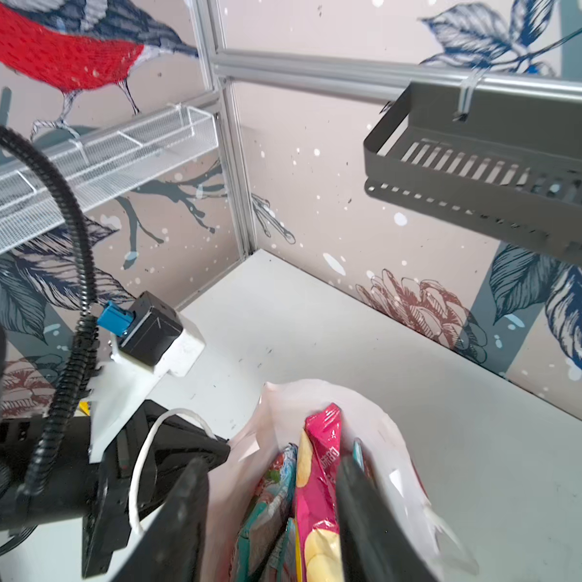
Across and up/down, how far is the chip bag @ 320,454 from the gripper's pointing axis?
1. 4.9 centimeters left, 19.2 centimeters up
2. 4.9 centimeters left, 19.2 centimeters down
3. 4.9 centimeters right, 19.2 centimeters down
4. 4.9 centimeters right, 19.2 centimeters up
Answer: 3
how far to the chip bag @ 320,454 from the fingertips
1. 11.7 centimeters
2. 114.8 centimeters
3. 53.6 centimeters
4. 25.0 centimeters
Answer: 4
